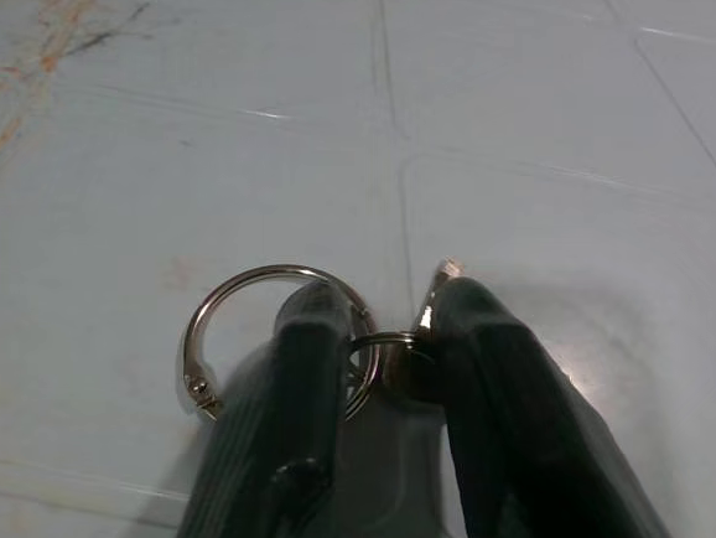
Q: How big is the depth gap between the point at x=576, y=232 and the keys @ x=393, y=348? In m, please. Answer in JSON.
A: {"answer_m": 0.029}
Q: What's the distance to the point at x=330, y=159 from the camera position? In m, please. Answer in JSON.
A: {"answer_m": 0.149}
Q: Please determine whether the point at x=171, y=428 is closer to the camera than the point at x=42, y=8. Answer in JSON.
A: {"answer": true}
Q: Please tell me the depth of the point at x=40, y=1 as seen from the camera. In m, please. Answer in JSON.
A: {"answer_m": 0.179}
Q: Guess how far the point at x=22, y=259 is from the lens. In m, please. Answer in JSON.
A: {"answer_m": 0.117}
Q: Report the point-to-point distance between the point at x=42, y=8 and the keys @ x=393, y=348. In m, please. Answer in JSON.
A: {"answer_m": 0.174}
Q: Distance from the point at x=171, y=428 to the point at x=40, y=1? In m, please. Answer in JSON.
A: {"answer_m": 0.168}
